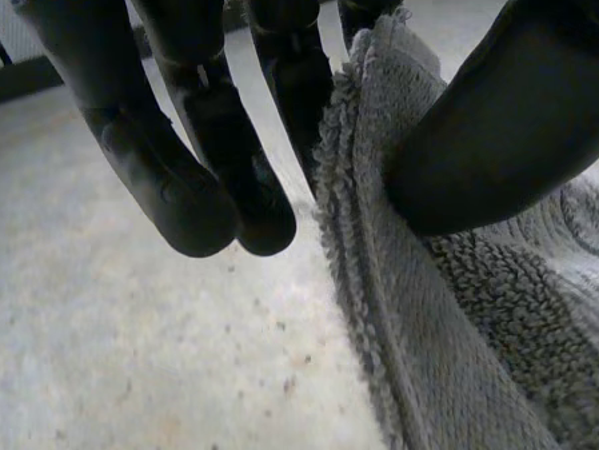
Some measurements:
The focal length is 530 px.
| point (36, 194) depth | 105.6 cm |
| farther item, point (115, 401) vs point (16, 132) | Point (16, 132) |
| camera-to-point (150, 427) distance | 62.7 cm |
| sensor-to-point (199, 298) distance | 77.3 cm |
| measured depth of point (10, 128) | 127.1 cm |
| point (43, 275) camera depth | 87.9 cm |
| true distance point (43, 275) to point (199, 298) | 28.9 cm |
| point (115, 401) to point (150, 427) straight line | 7.0 cm |
